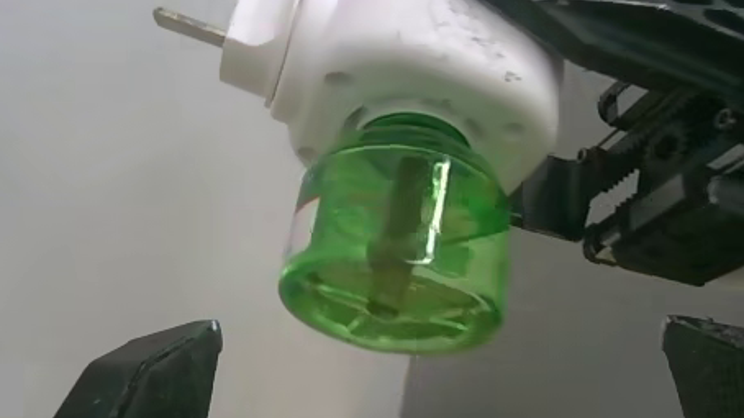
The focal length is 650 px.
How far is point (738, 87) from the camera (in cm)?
11.9
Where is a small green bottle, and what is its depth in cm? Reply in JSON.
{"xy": [395, 268], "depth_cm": 11.0}
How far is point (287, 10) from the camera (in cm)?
11.6
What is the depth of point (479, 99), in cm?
11.4
